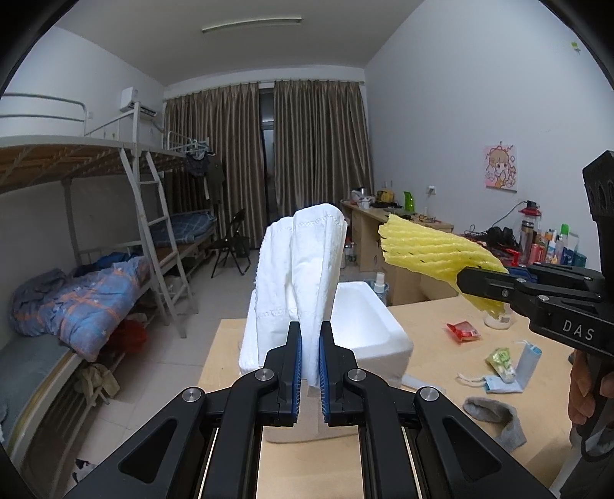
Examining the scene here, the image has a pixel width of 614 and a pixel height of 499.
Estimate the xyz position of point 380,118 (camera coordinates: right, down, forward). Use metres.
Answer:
(1.021, -2.113, 2.760)

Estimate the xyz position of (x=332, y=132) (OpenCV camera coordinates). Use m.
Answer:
(0.366, -2.049, 3.169)

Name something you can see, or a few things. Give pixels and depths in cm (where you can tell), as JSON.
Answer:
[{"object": "white foam box", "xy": [364, 326], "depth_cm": 31.8}, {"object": "green packet", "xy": [500, 361], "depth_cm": 30.2}, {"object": "wooden table", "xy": [441, 353], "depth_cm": 40.4}, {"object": "folded white tissue", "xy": [302, 269], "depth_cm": 13.2}, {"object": "grey sock", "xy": [495, 418]}, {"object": "blue face mask", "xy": [504, 387]}]

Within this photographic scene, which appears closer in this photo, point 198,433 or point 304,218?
point 198,433

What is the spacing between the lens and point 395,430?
0.049 metres

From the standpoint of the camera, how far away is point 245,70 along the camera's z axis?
2686mm

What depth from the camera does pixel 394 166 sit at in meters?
2.637

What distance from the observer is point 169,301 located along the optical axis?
148.0 cm

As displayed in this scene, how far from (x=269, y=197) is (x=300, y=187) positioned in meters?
0.574

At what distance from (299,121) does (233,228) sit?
1.881 meters

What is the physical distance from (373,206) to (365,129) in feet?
5.002

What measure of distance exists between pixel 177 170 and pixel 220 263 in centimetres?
173.8

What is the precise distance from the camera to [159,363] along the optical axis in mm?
1284

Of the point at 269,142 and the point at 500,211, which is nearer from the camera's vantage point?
the point at 500,211

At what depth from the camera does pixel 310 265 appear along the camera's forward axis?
0.435ft

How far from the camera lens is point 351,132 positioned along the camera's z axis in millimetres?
3189

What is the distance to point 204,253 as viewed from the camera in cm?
305.8

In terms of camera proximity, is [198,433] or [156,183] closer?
[198,433]
